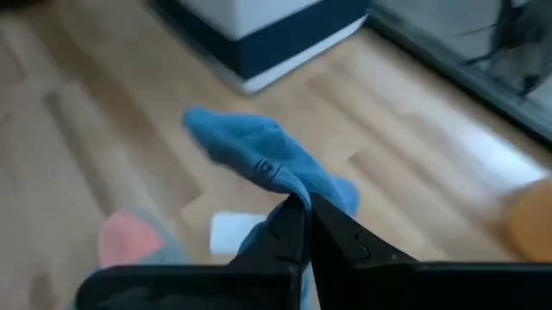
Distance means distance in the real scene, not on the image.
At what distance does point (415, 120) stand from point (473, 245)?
0.150 metres

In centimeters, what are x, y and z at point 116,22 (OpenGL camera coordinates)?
(-24.4, 19.5, -40.8)

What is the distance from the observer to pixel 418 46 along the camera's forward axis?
1.245 ft

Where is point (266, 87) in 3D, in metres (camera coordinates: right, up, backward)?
(-0.019, 0.086, -0.355)

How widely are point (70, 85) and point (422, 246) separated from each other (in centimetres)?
44.3

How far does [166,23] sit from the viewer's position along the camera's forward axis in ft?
1.282

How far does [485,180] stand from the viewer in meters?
0.305

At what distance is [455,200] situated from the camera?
292 millimetres

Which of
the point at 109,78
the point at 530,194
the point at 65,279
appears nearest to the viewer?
the point at 65,279

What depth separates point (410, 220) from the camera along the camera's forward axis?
0.918 feet

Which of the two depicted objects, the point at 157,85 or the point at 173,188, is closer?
the point at 173,188

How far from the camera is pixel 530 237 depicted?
266 millimetres

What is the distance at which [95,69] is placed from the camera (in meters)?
0.361

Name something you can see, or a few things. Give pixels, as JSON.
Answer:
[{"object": "blue rag", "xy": [259, 155]}]

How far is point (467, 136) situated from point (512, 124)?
0.199 feet

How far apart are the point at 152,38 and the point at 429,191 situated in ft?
1.344

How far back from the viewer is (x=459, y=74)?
13.99 inches
